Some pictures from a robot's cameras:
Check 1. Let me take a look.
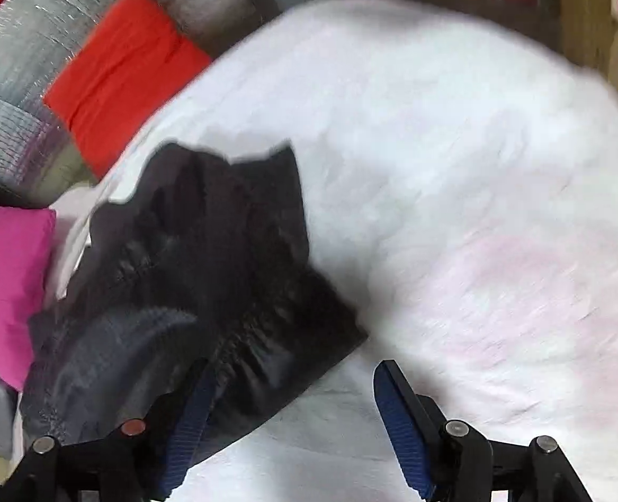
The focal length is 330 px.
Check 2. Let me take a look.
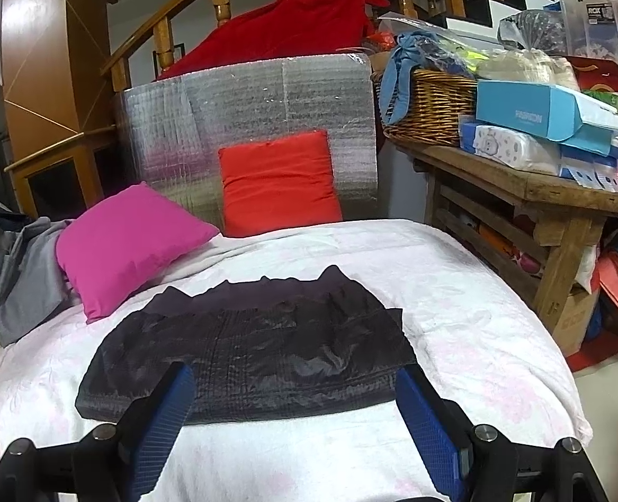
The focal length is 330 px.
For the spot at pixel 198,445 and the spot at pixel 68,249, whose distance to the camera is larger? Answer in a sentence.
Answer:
The spot at pixel 68,249 is further.
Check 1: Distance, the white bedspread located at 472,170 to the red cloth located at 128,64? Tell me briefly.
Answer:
Best guess: 68.6 centimetres.
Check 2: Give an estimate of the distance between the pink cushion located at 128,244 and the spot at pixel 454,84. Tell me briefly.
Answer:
Best guess: 90.5 centimetres.
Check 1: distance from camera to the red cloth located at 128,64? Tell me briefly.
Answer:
Maybe 52.7 centimetres.
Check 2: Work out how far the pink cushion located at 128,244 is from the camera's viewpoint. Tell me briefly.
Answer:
Maybe 70.0 centimetres.
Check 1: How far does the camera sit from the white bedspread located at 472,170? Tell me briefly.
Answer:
Roughly 16.7 centimetres from the viewpoint.
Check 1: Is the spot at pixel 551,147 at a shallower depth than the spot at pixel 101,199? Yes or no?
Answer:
yes
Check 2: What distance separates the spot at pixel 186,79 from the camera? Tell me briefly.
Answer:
About 100.6 centimetres.
